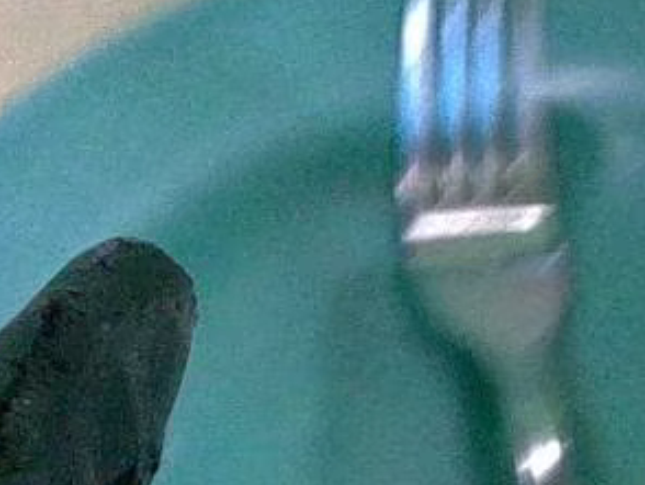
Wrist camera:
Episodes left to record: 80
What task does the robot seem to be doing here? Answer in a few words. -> Reaching for a fork
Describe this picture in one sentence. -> A blurry close-up shows a silver metal fork on a teal-green plate, with a dark gripper finger at the lower left.
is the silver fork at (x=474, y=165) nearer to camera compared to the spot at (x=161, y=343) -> no
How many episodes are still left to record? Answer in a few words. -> 80 episodes
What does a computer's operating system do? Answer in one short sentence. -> It manages the computer's hardware and lets other programs run.
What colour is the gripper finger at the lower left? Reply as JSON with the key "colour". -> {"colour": "black"}
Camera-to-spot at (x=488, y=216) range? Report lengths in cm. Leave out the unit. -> 13.3
